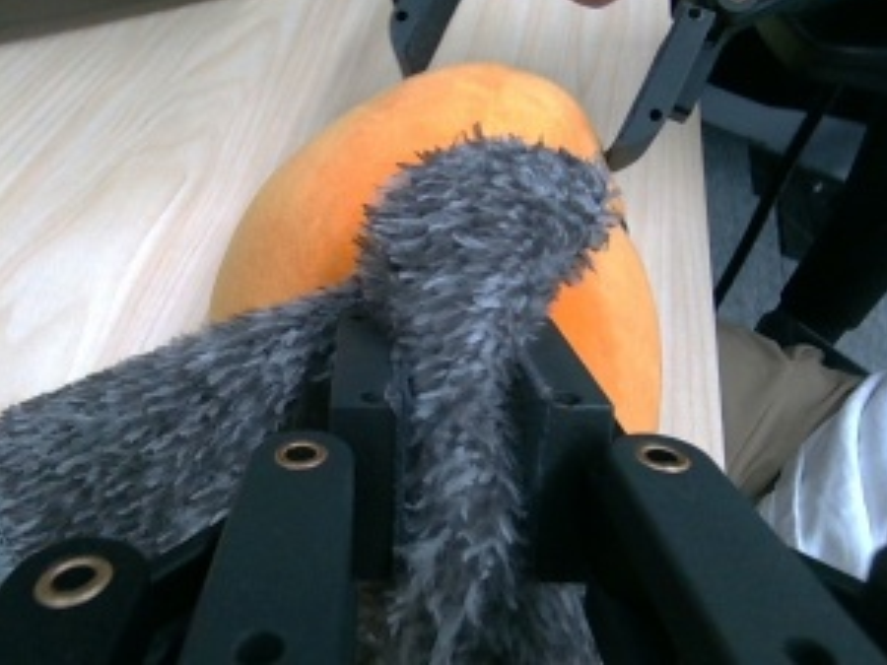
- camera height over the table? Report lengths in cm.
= 20.0
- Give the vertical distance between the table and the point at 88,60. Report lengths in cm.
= 0.0
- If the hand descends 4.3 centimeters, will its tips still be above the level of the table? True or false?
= True
